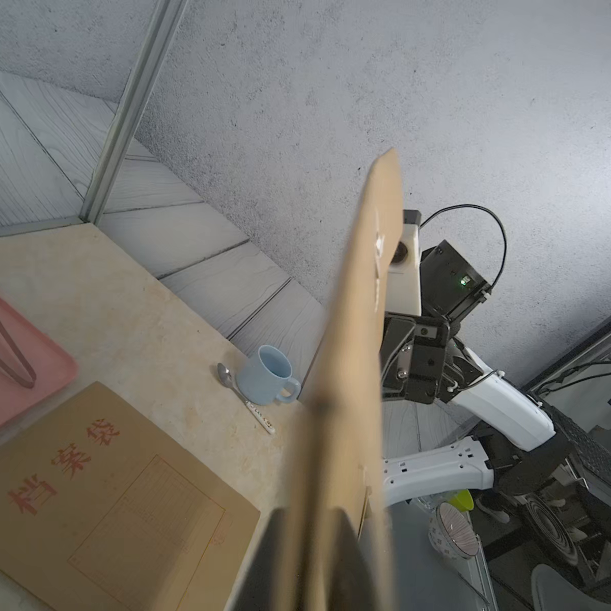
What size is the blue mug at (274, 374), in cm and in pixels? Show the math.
Physical size ≈ 11.7 cm
Edge pixels: (250, 400), (288, 361)
Size in pixels = √((288 - 250)² + (400 - 361)²) = 54 px
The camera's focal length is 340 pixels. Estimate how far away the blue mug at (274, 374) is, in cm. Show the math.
Depth = focal length · physical size / size in pixels = 340 · 11.7 / 54 = 73.7 cm
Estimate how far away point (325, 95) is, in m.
0.65
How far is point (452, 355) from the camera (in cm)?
39.1
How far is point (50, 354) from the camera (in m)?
0.52
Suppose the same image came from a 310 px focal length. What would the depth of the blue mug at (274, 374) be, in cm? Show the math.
Depth = focal length · physical size / size in pixels = 310 · 11.7 / 54 = 67.2 cm
